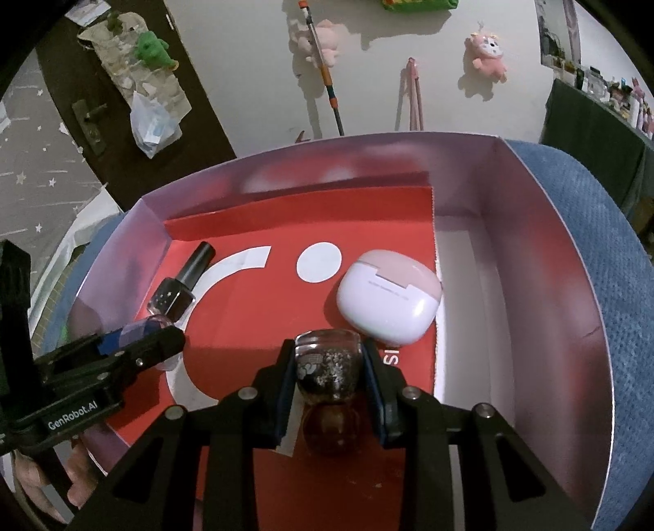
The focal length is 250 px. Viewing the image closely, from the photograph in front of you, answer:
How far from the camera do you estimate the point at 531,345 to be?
8.5 cm

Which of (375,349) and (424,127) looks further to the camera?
(424,127)

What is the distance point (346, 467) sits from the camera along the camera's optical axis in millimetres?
95

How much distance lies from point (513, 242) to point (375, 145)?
0.326 feet

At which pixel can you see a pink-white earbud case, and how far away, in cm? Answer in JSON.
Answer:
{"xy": [388, 302], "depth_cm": 11.5}

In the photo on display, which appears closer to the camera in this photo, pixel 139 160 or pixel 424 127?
pixel 139 160

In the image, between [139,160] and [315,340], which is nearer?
[315,340]

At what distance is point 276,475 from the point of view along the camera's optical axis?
9.9cm

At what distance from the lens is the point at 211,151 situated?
112.4 cm

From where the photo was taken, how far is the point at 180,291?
0.170 metres

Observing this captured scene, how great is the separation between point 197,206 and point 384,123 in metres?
1.201

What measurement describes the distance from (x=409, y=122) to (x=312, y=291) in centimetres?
125.9

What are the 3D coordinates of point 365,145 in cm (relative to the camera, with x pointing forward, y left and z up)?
(13.7, -2.3, 8.6)

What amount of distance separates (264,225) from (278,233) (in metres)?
0.015

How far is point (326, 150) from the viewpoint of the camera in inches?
5.72

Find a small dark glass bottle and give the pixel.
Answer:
[327, 367]

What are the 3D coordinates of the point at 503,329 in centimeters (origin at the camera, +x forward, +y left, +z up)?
(11.3, -9.8, -2.6)

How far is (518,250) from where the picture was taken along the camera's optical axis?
0.339 ft

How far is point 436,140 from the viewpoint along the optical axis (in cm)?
12.2
